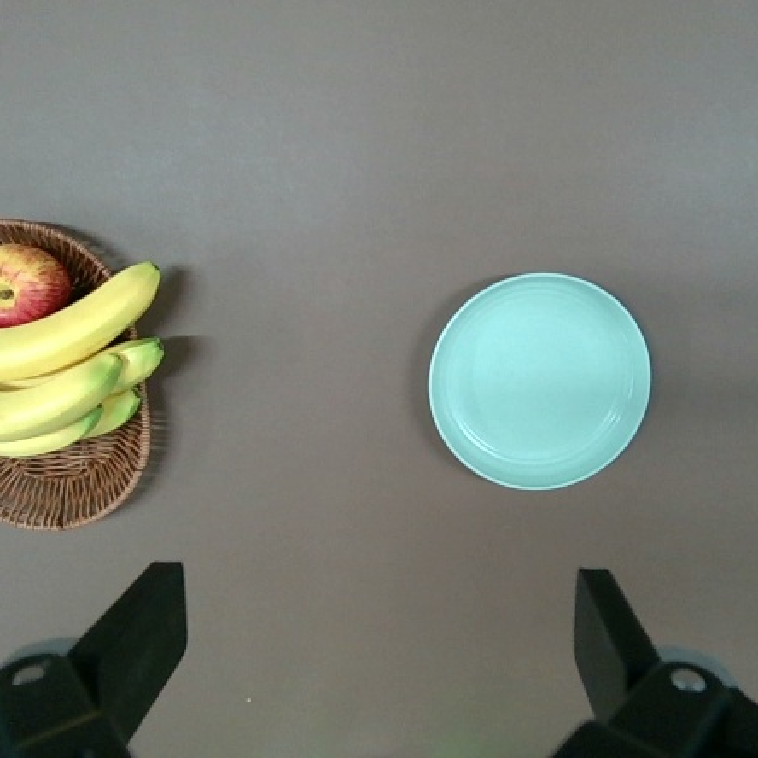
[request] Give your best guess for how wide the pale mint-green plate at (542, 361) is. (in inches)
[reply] 7.8 inches.
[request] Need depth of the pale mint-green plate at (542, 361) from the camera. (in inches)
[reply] 23.8 inches.
